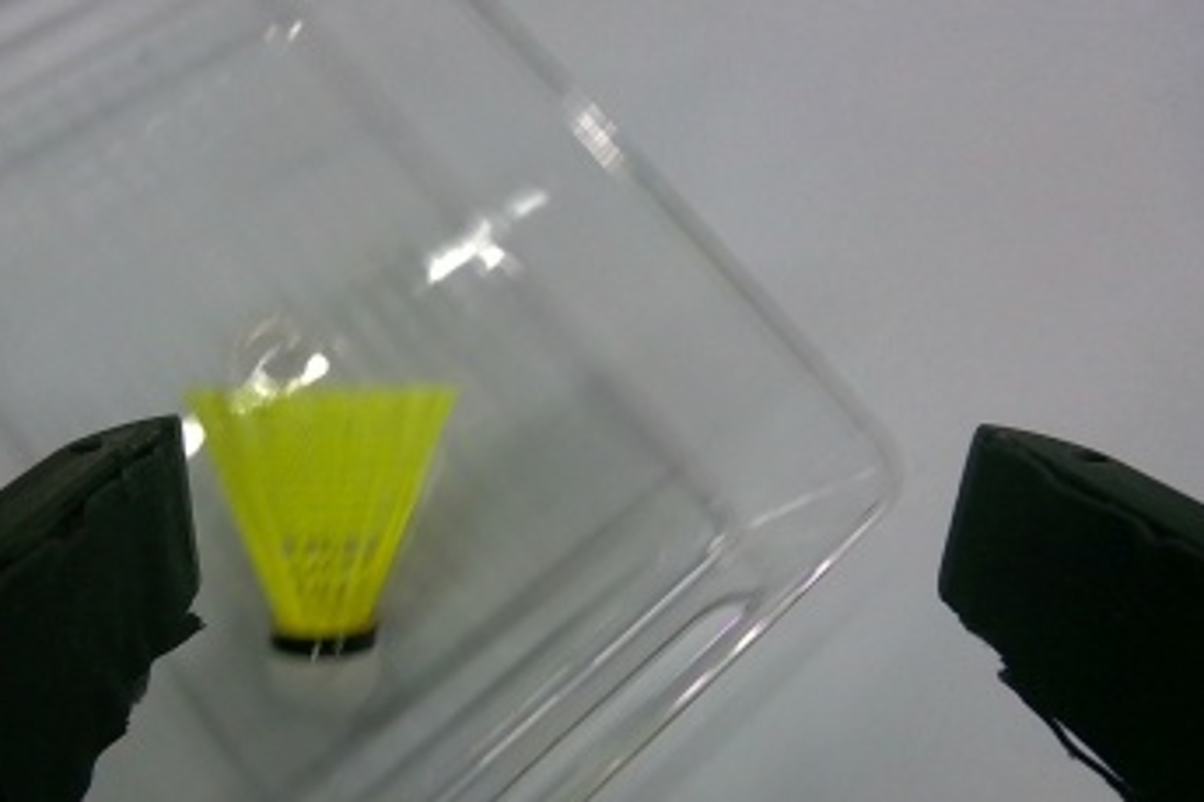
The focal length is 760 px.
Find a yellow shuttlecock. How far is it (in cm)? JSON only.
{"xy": [327, 509], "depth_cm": 19.9}
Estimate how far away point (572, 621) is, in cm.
21.1
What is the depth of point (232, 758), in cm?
19.4
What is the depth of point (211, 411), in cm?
20.8
